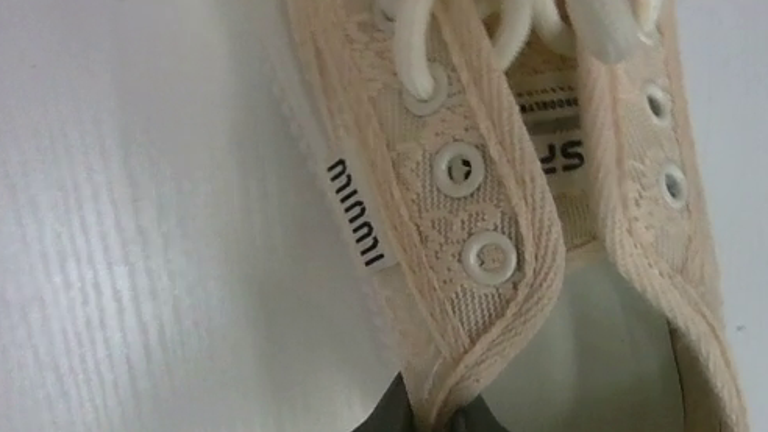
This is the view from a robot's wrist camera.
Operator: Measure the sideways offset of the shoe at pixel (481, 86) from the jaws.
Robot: right: 1.0 centimetres
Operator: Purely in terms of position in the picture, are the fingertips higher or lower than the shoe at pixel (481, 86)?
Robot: lower
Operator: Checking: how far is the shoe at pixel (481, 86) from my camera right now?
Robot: 11.4 centimetres
